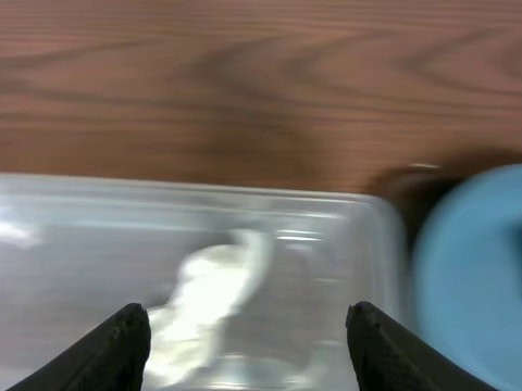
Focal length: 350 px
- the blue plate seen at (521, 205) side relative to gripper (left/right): right
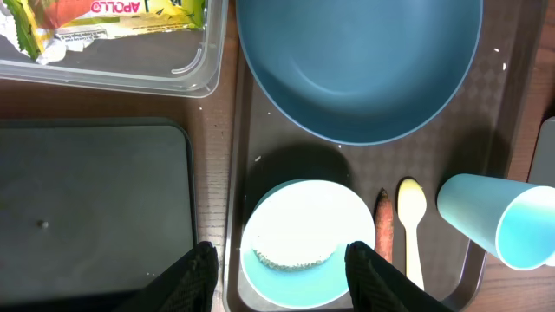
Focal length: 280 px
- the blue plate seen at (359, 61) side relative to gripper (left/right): right
